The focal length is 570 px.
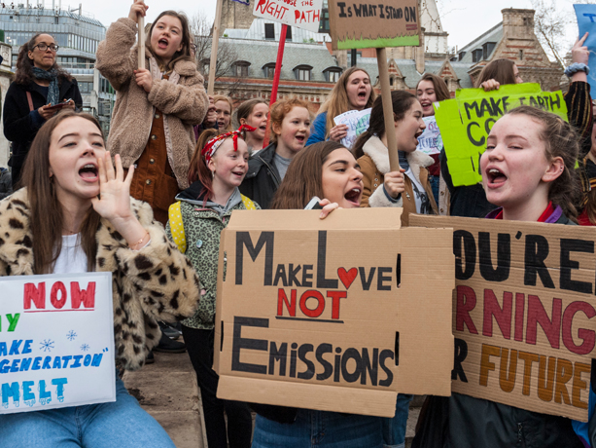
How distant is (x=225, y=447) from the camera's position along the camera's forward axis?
315cm

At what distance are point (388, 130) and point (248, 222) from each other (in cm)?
85

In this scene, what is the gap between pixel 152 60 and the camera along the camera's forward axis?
14.2ft

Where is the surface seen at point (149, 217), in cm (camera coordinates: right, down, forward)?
(-65, -3, 248)

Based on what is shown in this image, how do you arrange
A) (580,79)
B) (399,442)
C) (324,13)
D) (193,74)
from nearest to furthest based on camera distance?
1. (399,442)
2. (580,79)
3. (193,74)
4. (324,13)

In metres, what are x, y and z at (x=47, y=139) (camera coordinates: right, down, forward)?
(-1.09, -0.37, 2.45)

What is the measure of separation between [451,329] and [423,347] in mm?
103

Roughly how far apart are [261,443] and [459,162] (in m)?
2.07

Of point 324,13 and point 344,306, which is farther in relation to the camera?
point 324,13

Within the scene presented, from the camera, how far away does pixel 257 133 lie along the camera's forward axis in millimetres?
5825

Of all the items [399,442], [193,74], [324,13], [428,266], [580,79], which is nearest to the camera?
[428,266]

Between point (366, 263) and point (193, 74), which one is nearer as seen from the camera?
point (366, 263)

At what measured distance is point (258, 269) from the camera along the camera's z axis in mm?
2009

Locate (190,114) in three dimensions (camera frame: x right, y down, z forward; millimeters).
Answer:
(-823, -833, 4310)

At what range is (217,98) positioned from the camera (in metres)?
6.32

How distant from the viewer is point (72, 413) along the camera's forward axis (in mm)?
2126

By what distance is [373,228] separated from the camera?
190 centimetres

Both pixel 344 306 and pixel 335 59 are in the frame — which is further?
pixel 335 59

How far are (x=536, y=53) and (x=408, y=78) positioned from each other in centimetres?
933

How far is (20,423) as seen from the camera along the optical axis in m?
2.03

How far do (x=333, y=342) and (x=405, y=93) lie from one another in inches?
90.9

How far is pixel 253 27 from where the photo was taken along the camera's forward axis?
47.1 m

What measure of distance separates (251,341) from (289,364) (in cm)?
16
